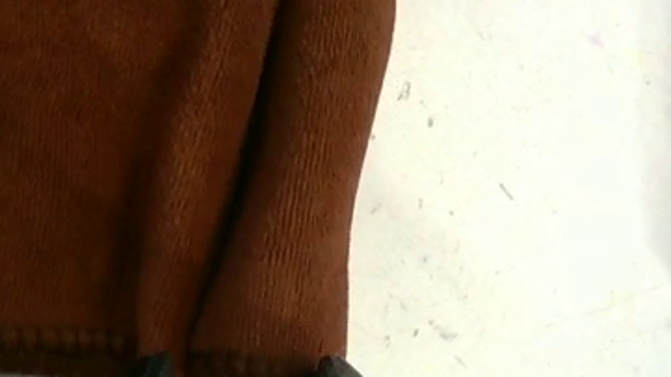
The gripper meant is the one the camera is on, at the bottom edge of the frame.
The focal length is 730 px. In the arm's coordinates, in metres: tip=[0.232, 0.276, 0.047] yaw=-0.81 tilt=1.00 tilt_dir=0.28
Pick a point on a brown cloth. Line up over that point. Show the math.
Brown cloth: pixel (4, 99)
Where the gripper would land: (230, 371)
Gap right in the image ≈ -0.040 m
Gap up in the image ≈ 0.054 m
Image right, in the arm's axes = (cos(yaw), sin(yaw)) = (cos(-0.81), sin(-0.81)) = (0.689, -0.724)
Image up, in the arm's axes = (-sin(yaw), cos(yaw)) = (0.724, 0.689)
Move = gap right · image right + gap up · image up = -0.040 · (0.689, -0.724) + 0.054 · (0.724, 0.689) = (0.012, 0.066) m
New position = tip + move = (0.232, 0.276) + (0.012, 0.066) = (0.244, 0.342) m
Distance to move = √(0.012² + 0.066²) = 0.067 m
Lined up before the move (within 0.02 m)? 0.067 ≥ 0.02, so no
